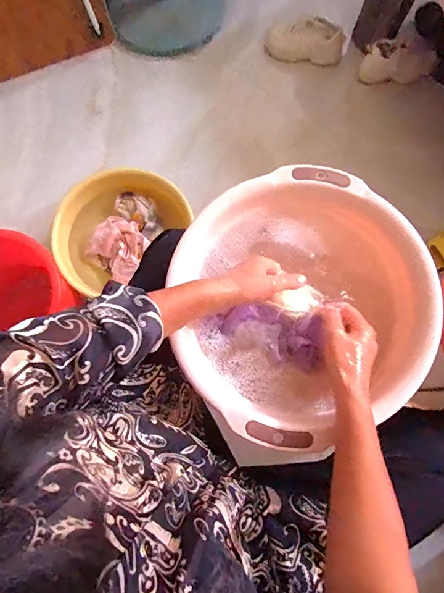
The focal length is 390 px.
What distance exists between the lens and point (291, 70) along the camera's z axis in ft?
4.172

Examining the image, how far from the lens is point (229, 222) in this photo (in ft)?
1.928

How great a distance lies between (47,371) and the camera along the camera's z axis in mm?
357

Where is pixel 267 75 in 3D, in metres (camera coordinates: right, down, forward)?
(0.153, -0.734, 1.287)

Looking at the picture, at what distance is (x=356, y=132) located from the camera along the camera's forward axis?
4.076 feet

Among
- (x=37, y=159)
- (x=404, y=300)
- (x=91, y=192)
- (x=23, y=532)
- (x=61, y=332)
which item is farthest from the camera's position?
(x=37, y=159)

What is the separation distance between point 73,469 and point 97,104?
1253 mm

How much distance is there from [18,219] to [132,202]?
1.352ft

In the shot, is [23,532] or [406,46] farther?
[406,46]

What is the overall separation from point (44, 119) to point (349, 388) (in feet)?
4.005

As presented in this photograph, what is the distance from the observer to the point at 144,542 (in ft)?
0.890

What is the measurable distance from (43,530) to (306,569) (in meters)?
0.393

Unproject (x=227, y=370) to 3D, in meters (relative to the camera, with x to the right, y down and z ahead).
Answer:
(0.008, 0.107, 0.555)

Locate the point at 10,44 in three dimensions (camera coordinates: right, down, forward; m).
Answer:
(-0.657, -0.784, 1.202)

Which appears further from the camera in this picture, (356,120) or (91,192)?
(356,120)

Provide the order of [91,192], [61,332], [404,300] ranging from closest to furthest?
[61,332] → [404,300] → [91,192]

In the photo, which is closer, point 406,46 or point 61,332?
point 61,332

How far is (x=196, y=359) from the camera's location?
523mm

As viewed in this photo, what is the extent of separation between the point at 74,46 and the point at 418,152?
3.705ft

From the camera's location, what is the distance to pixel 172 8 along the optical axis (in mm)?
1279

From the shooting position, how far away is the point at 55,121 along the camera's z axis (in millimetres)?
1205

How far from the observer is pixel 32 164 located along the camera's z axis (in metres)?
1.202

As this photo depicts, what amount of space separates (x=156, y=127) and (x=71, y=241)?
0.484 meters
